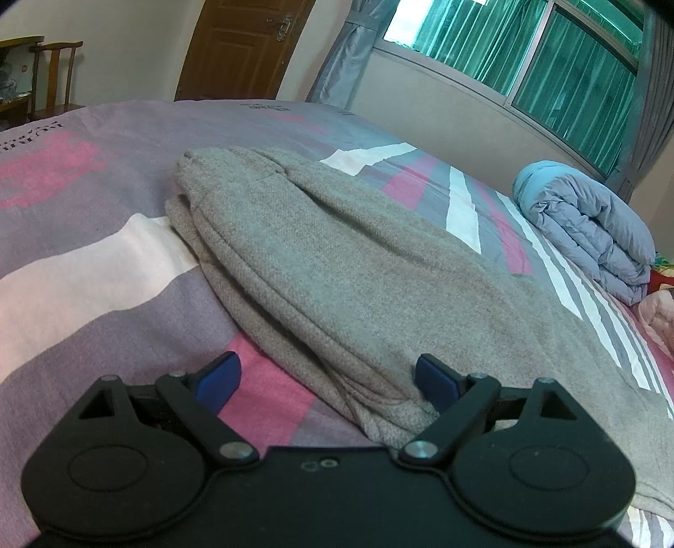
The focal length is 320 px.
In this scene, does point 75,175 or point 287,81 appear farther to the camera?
point 287,81

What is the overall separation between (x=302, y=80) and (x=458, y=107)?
2.876 ft

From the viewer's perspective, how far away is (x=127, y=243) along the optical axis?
0.155m

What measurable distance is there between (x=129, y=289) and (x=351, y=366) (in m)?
0.115

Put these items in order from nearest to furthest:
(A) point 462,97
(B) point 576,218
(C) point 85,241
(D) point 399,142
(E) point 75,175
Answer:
(C) point 85,241
(E) point 75,175
(B) point 576,218
(D) point 399,142
(A) point 462,97

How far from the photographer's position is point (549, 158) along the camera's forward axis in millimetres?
1326

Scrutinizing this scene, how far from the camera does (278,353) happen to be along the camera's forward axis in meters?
0.138

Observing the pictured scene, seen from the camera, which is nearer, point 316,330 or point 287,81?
point 316,330

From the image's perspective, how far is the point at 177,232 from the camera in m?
0.180

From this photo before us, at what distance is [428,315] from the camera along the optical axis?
0.195 m

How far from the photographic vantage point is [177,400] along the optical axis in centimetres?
7.8

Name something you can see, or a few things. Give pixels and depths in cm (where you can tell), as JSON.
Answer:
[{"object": "door", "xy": [240, 47], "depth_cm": 144.7}, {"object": "folded blue quilt", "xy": [590, 227], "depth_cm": 68.8}, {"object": "window", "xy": [547, 63]}, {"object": "gray pants", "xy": [337, 261], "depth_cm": 19.3}, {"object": "bed cover", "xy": [97, 269], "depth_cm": 13.2}]

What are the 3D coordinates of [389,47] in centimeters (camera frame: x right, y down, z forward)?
(31.2, -129.0, 131.2)

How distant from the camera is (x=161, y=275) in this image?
0.151 meters

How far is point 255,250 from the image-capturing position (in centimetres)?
14.7

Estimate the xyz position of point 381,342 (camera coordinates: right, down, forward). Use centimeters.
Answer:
(2.5, 2.7, 15.3)

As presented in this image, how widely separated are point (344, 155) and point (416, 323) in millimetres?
385

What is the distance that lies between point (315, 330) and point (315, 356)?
0.042ft
